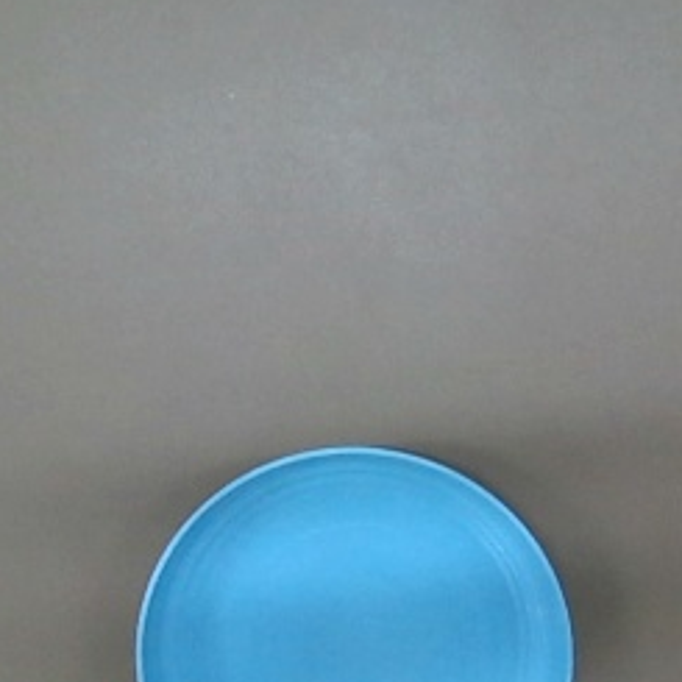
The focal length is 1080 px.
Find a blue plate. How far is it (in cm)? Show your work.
Pixel: (354, 649)
Edges: (137, 656), (572, 656)
Apparent size = 572 - 137 = 435 px
Physical size ≈ 19.7 cm
Distance = focal length * physical size / apparent size = 1080 * 19.7 / 435 = 48.9 cm
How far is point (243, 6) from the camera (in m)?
0.47
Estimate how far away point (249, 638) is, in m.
0.51
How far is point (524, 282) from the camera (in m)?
0.49
